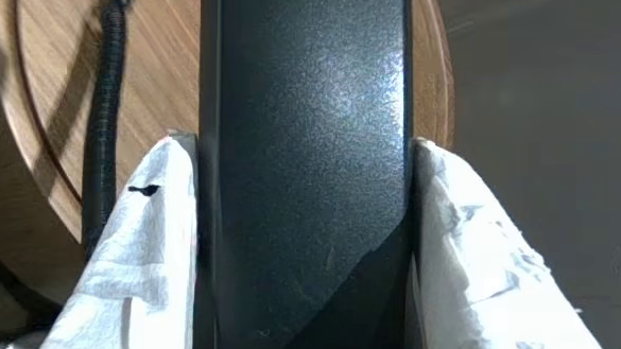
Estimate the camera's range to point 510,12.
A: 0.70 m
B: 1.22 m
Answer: B: 1.22 m
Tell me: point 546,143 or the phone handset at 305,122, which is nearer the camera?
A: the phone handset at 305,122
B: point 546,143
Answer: A: the phone handset at 305,122
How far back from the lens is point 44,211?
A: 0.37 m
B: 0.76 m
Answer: A: 0.37 m
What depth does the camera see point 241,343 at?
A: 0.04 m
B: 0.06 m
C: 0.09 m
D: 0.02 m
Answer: C: 0.09 m
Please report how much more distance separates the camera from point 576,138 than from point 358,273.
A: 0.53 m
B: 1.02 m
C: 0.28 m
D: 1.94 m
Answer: B: 1.02 m
